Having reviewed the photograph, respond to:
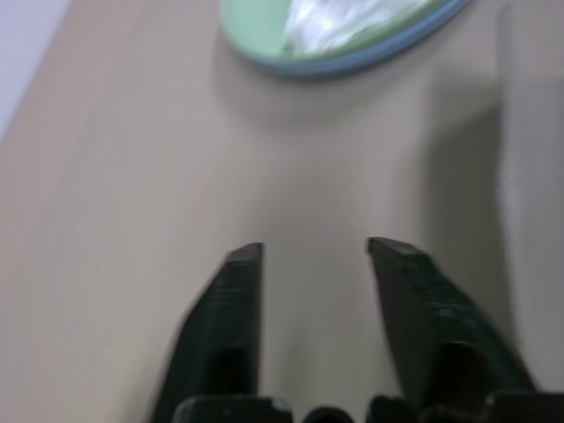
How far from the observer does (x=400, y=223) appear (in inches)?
5.86

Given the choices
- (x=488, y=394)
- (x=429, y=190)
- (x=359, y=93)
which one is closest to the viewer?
(x=488, y=394)

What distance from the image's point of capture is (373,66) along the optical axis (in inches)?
7.31

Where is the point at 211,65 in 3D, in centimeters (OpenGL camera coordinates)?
(-5.1, 10.8, -25.2)

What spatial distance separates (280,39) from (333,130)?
3.33 inches

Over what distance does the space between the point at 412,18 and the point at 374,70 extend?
0.030 metres

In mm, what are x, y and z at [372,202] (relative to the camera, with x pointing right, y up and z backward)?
(41, 5, -159)

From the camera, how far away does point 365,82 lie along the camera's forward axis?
182 millimetres

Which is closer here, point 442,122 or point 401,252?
point 401,252

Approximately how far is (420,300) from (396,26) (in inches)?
6.18

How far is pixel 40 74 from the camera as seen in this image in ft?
1.366

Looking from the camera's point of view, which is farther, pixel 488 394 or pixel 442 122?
pixel 442 122

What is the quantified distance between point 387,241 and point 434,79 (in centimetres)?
10.6

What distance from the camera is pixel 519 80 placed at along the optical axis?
137mm

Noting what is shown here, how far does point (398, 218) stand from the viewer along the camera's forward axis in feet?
0.493

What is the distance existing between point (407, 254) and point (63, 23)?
0.522 meters

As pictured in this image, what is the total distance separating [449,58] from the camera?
0.537 feet

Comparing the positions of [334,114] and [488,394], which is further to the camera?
[334,114]

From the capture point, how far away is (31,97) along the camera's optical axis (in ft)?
1.341

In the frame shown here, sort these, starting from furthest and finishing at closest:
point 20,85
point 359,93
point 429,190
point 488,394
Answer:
point 20,85, point 359,93, point 429,190, point 488,394

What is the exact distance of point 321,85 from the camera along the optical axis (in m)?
0.196

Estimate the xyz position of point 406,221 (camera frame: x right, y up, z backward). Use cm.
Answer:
(5.3, -0.4, -14.8)

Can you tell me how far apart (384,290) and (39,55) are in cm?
52.9
